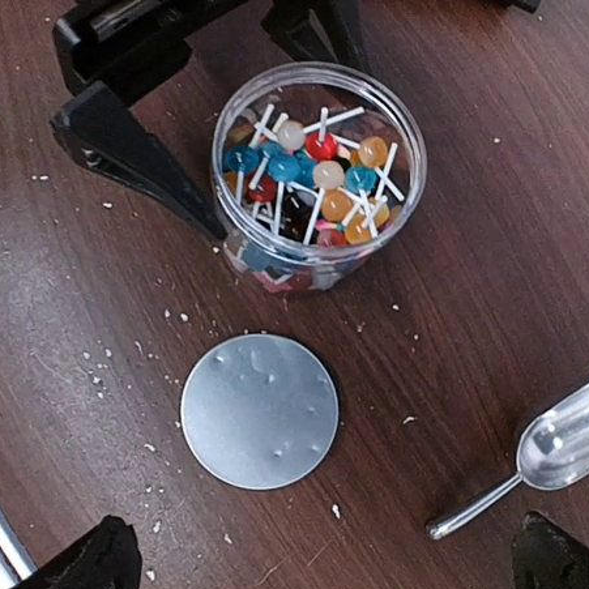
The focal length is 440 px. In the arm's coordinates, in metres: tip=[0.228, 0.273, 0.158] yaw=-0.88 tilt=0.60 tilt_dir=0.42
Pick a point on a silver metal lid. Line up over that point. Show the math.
Silver metal lid: pixel (260, 410)
Where the gripper would land: (277, 455)
Error right in the picture ≈ -0.009 m
Error up in the picture ≈ 0.024 m
Picture right, in the arm's axes = (cos(yaw), sin(yaw)) = (cos(-0.88), sin(-0.88)) = (0.637, -0.771)
Picture up, in the arm's axes = (-sin(yaw), cos(yaw)) = (0.771, 0.637)
Move = error right * picture right + error up * picture up = -0.009 * (0.637, -0.771) + 0.024 * (0.771, 0.637) = (0.013, 0.022) m
Goal = tip + move = (0.228, 0.273) + (0.013, 0.022) = (0.241, 0.295) m
Distance to move = sqrt(0.013^2 + 0.022^2) = 0.026 m
Lined up before the move (within 0.02 m)? 0.026 >= 0.02, so no
